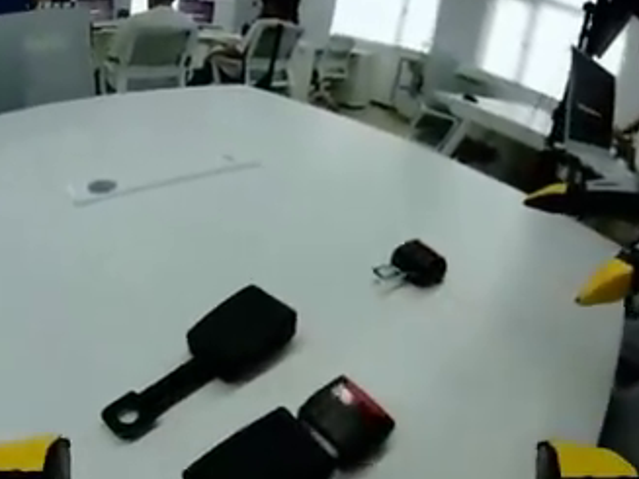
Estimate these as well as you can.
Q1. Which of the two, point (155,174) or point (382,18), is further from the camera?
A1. point (382,18)

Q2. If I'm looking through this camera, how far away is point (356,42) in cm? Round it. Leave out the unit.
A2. 481

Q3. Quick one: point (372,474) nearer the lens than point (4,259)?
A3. Yep.

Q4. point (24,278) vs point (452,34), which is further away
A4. point (452,34)

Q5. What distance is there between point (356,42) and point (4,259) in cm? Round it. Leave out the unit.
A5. 521

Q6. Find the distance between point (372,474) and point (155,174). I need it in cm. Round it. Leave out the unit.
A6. 46

